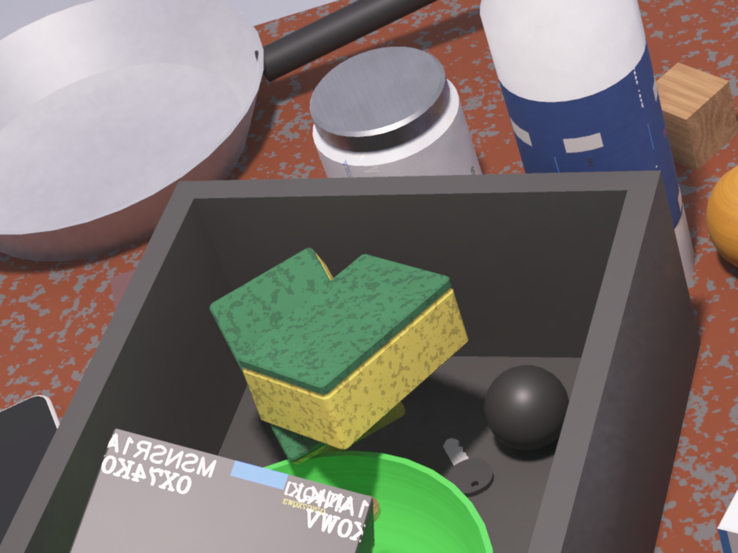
From where the picture was taken, the ball at (526, 407) is about 40.7 inches away.
Comparing how far the cube at (696, 114) and pixel (581, 59) are from the camera, the farther is the cube at (696, 114).
Along the camera's viewing axis, the key at (468, 470) is 41.7 inches out.
